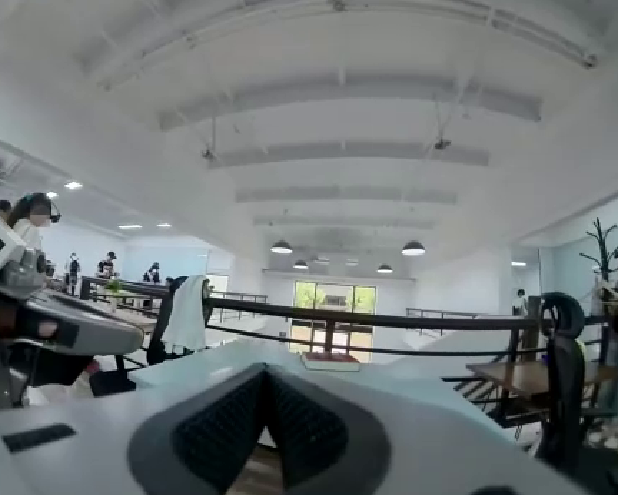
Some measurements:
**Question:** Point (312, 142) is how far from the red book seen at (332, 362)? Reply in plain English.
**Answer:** That's roughly 12.6 ft.

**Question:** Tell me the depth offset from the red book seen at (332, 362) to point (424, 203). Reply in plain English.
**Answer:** by 14.6 ft

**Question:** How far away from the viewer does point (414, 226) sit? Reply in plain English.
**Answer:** Somewhere near 20.9 ft.

